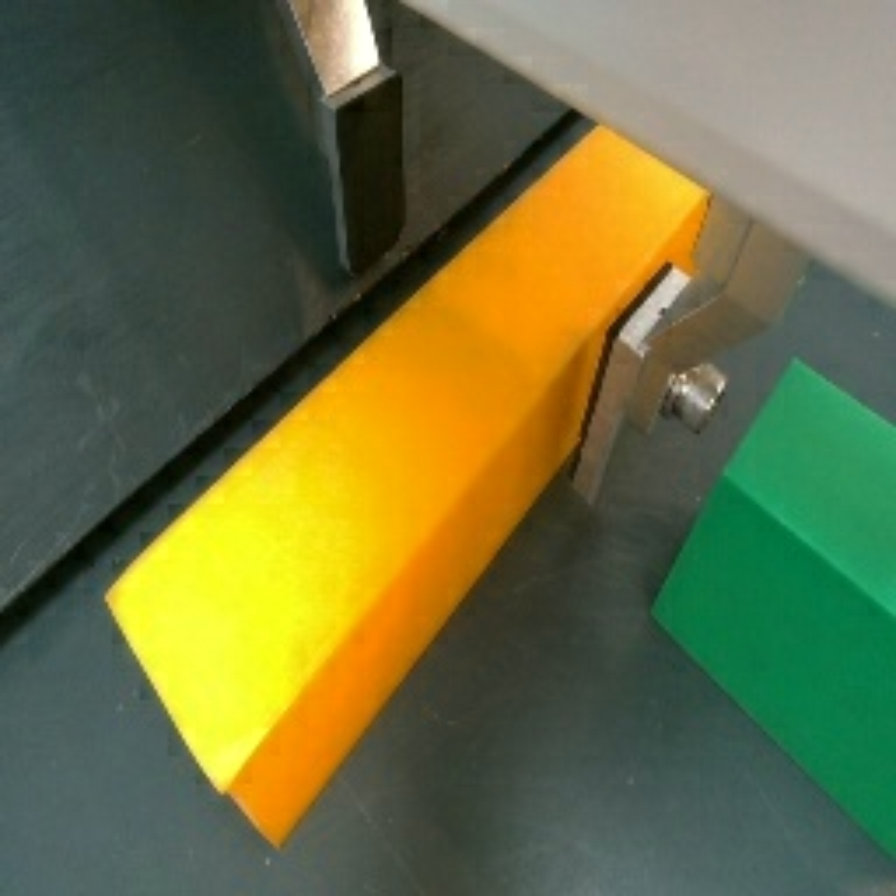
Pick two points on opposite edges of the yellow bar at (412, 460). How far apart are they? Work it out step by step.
Real size ≈ 5.3 cm
Opposite edges: (318, 390), (509, 532)
Size in pixels = sqrt((509 - 318)^2 + (532 - 390)^2) = 238 px
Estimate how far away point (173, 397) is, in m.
0.14
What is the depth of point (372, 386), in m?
0.12
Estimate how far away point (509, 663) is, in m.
0.13
